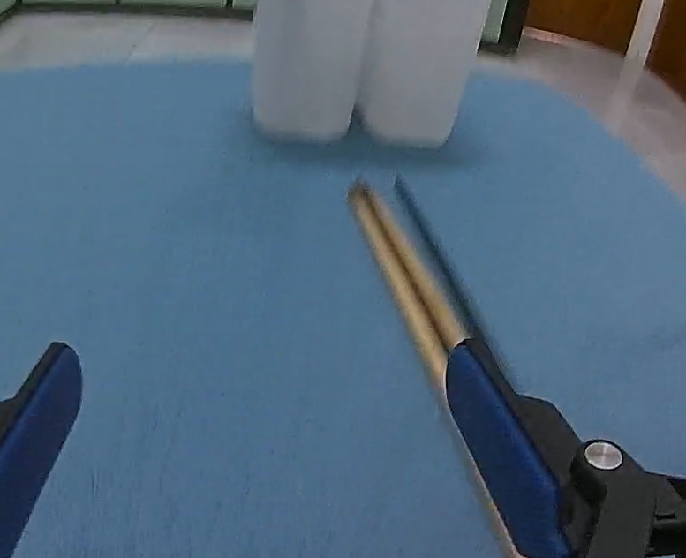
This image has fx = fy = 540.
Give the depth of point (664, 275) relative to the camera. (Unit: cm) About 30.6 cm
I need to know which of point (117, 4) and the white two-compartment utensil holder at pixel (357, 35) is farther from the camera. Point (117, 4)
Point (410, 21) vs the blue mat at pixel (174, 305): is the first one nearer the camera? No
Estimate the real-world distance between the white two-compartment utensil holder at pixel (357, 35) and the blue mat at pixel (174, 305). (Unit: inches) About 7.4 in
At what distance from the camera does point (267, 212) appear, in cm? About 28.5 cm
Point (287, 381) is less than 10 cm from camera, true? No
